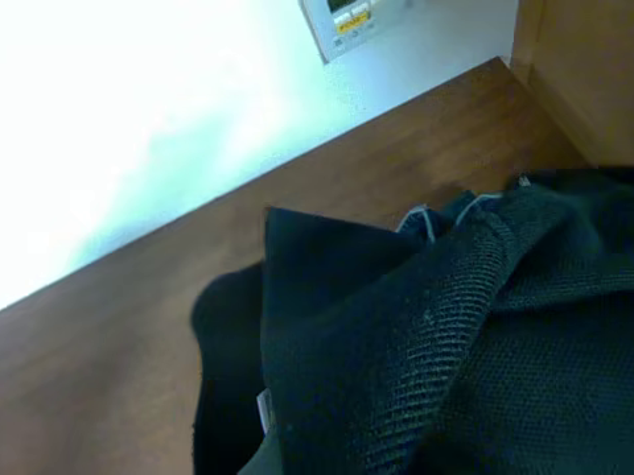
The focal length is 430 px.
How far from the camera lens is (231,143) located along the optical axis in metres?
0.559

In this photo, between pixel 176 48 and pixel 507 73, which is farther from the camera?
pixel 507 73

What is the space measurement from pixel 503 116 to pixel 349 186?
22.2cm

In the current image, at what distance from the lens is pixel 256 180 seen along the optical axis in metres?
0.626

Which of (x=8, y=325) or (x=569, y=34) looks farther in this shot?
(x=8, y=325)

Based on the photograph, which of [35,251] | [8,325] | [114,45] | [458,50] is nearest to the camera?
[114,45]

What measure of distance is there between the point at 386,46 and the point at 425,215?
220mm

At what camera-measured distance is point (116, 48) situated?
0.409m

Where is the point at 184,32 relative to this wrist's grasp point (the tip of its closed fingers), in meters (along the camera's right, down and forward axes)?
(-0.132, -0.232, 0.322)

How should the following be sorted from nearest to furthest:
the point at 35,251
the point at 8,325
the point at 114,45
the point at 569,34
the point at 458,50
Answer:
the point at 114,45, the point at 569,34, the point at 458,50, the point at 35,251, the point at 8,325

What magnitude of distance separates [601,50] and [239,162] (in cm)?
44.6

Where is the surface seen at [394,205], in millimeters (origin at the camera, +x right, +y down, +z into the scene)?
(99, -41, 544)

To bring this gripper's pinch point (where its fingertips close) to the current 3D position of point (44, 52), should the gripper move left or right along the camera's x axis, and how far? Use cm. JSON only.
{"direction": "left", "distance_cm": 24.7}

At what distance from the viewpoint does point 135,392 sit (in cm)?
55.3

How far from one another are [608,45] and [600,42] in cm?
1.2

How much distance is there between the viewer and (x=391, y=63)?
0.534m

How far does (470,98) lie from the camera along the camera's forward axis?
0.571 meters

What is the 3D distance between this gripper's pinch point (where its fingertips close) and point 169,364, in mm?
513

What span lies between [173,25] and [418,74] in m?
0.312

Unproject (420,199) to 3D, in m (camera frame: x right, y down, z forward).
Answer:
(0.131, -0.048, 0.535)

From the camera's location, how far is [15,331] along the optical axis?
25.71 inches

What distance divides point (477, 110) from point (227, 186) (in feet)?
1.189

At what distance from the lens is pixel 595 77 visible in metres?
0.447

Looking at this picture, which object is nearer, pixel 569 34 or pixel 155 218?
pixel 569 34

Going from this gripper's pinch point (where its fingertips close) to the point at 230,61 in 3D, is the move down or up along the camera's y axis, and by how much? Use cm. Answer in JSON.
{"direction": "up", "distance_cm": 22.2}

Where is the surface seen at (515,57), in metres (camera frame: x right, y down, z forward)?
(0.275, -0.249, 0.572)

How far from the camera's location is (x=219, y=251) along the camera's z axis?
598mm
